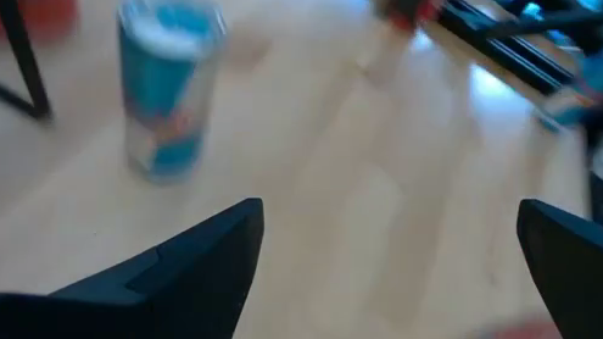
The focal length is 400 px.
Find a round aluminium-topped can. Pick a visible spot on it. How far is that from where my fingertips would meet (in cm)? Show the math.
Where the fingertips would meet: at (389, 214), depth ≈ 11.0 cm
Round aluminium-topped can: at (169, 20), depth ≈ 20.2 cm
Forward = object depth - fingertip depth = 20.2 - 11.0 = 9.2 cm
Right of the fingertips ≈ -10.4 cm
Down from the fingertips ≈ -8.4 cm
Straight-line distance = √(forward² + right² + down²) = √(9.2² + (-10.4)² + (-8.4)²) = 16.2 cm
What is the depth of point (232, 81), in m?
0.367
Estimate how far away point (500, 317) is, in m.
0.345
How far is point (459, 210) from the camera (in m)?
0.396
